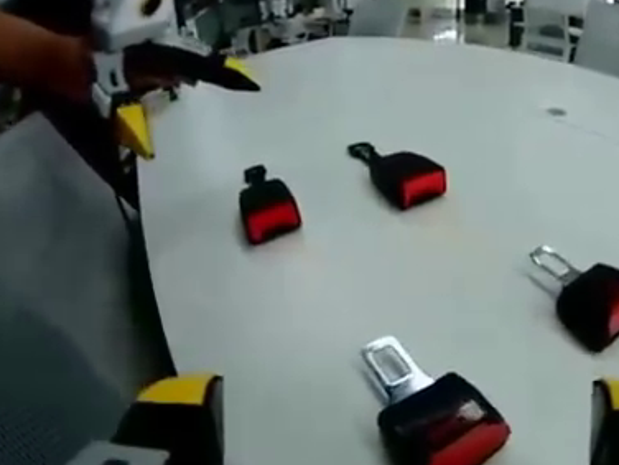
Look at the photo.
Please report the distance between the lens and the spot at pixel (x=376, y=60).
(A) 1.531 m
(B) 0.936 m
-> (B) 0.936 m
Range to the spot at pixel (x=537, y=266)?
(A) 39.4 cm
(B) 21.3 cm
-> (B) 21.3 cm
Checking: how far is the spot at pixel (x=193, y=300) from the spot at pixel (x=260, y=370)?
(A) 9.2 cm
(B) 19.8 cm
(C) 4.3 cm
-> (A) 9.2 cm
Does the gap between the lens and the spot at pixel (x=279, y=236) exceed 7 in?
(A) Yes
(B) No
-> (A) Yes
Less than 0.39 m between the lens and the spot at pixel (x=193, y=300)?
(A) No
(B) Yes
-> (B) Yes
